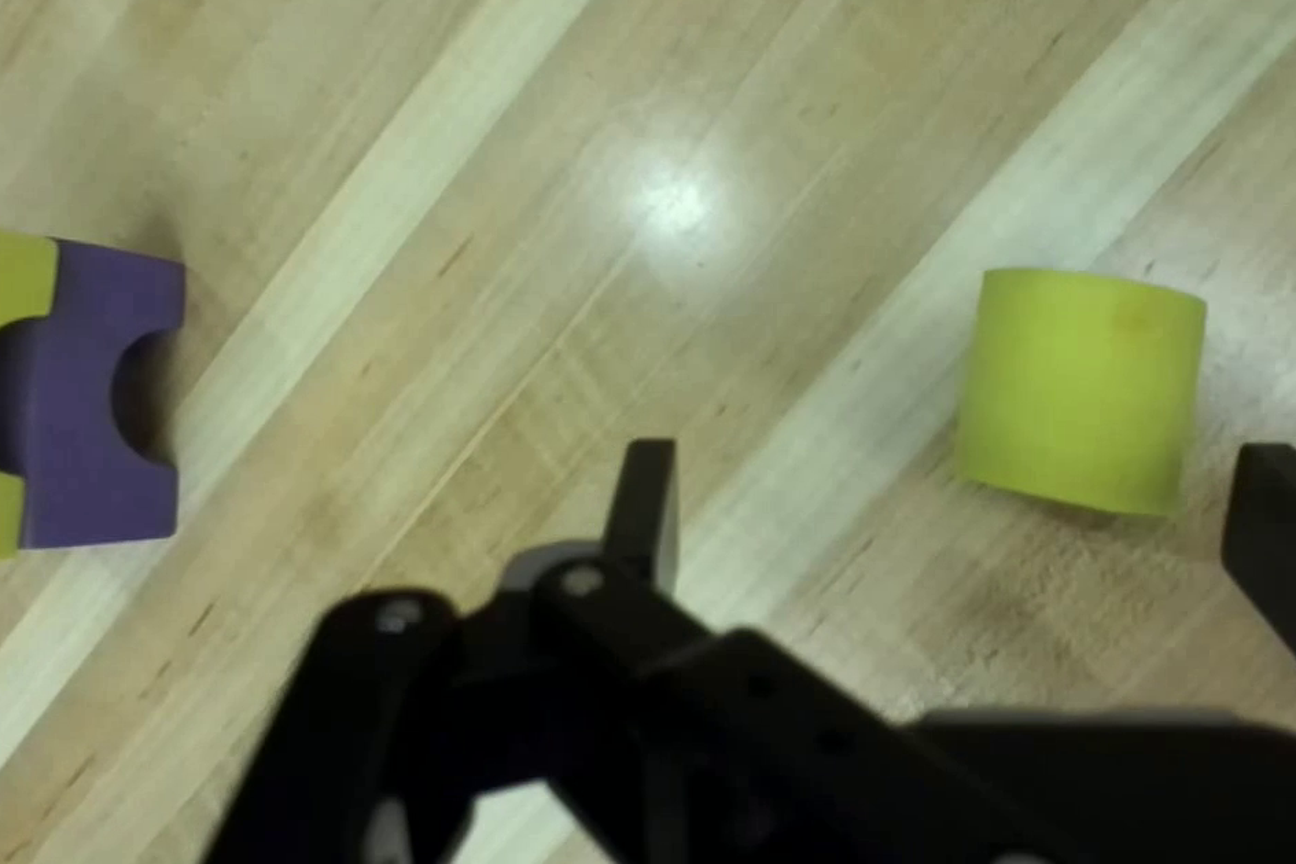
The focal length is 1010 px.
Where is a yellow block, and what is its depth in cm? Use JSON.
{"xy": [1078, 405], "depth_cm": 15.9}
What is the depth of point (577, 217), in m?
0.24
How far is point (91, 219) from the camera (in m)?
0.30
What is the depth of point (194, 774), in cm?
26.4
